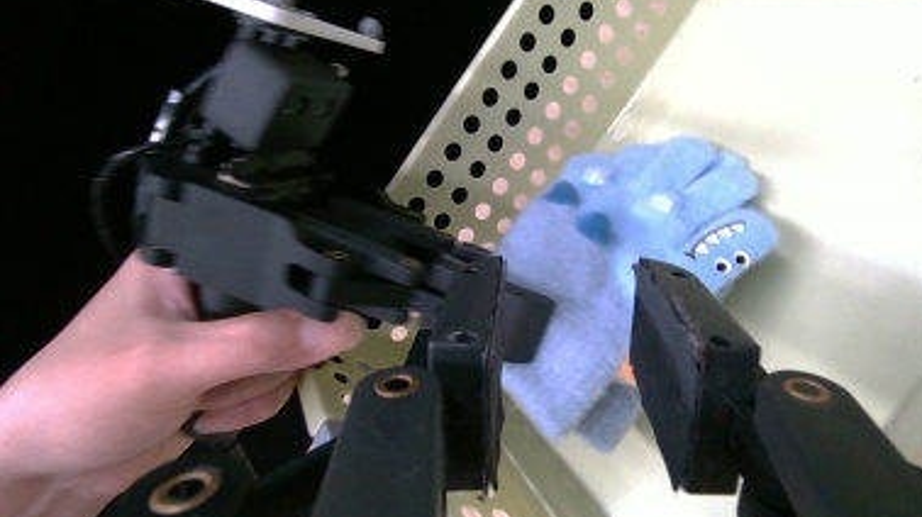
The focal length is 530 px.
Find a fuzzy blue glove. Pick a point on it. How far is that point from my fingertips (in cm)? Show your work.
Where the fingertips would meet: at (558, 291), depth ≈ 11.2 cm
Fuzzy blue glove: at (647, 201), depth ≈ 18.7 cm
Forward = object depth − fingertip depth = 18.7 − 11.2 = 7.5 cm
Right of the fingertips ≈ 3.7 cm
Down from the fingertips ≈ -2.7 cm
Total distance = √(forward² + right² + down²) = √(7.5² + 3.7² + (-2.7)²) = 8.8 cm
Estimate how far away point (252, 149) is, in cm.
16.3
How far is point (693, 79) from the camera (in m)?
0.256
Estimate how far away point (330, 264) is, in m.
0.148
